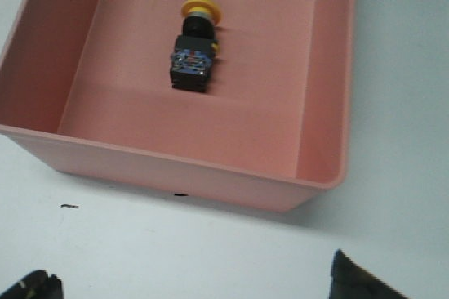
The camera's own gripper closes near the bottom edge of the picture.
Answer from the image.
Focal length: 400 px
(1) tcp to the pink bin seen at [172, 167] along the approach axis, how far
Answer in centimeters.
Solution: It's 16.1 centimeters.
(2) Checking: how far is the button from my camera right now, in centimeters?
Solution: Roughly 36.1 centimeters.
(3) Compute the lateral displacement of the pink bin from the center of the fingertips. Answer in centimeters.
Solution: 1.3 centimeters left, roughly.
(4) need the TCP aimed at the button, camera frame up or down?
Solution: Up from the camera's view.
